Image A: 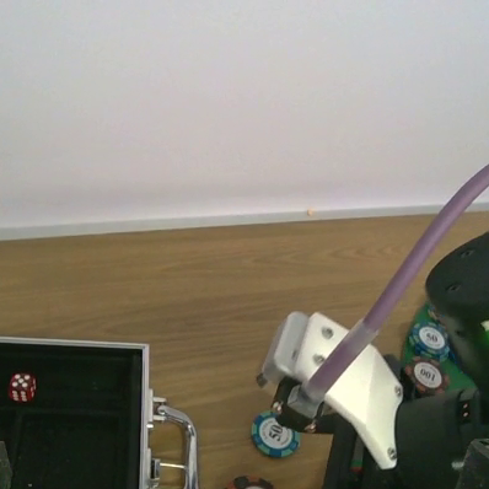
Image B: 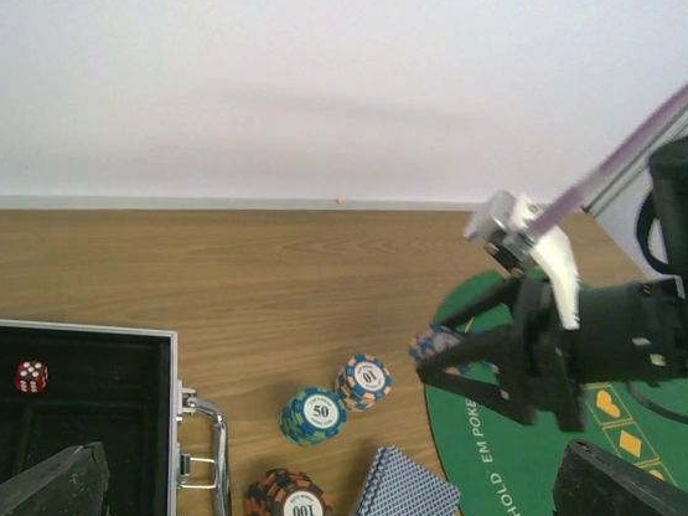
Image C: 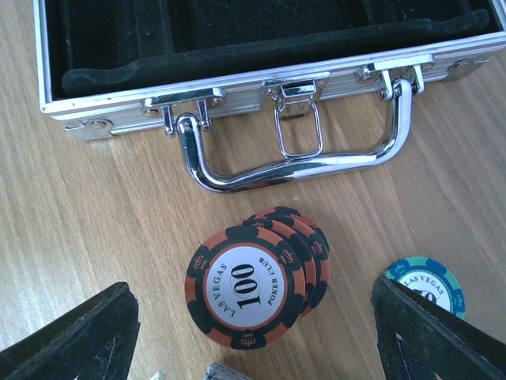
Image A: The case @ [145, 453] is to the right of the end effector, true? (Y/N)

N

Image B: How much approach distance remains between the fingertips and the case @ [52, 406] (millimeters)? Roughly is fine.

~184 millimeters

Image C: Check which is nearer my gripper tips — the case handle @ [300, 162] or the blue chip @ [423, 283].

the case handle

